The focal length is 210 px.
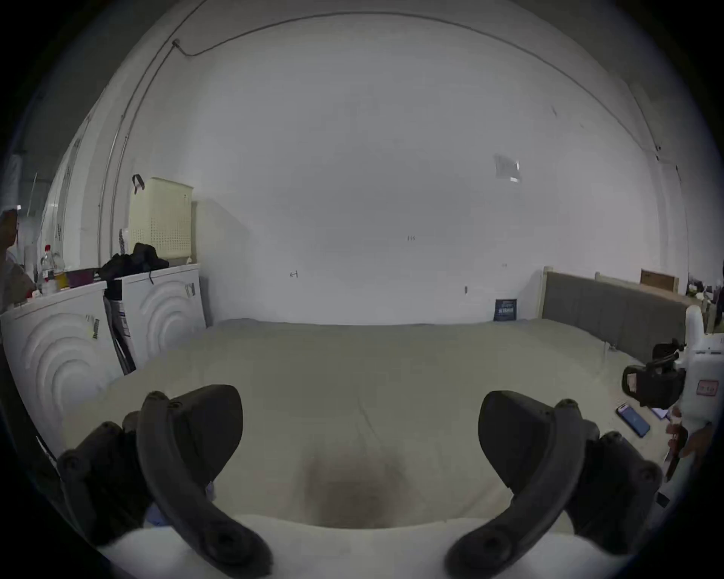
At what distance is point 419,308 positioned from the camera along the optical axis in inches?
46.53

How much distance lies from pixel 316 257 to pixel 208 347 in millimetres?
713

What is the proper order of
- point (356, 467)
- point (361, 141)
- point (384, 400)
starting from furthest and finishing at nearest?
point (361, 141) > point (384, 400) > point (356, 467)

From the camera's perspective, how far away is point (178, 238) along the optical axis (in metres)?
0.925

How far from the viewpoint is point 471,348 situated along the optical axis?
0.795 meters

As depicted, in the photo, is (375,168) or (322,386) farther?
(375,168)

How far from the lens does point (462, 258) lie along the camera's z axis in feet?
3.720

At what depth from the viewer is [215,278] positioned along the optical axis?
117.0 centimetres

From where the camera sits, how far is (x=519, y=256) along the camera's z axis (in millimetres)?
1123

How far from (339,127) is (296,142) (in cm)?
26.6

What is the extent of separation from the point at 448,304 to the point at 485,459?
3.166 ft

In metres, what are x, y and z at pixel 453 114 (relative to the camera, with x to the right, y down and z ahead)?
(0.575, -1.107, 0.965)

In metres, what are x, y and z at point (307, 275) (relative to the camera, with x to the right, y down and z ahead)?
(-0.306, -0.084, 1.161)

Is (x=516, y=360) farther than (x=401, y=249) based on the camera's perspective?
No

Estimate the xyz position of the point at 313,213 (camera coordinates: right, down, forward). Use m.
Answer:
(-0.264, -0.417, 1.099)

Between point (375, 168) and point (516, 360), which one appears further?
point (375, 168)

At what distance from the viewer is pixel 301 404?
48.5cm

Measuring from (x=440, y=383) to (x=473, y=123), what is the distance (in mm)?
1490

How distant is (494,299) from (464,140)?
1009mm

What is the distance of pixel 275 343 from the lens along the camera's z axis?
0.857 meters

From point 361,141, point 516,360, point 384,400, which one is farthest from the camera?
point 361,141

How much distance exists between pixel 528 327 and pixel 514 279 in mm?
332

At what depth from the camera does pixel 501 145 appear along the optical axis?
39.08 inches
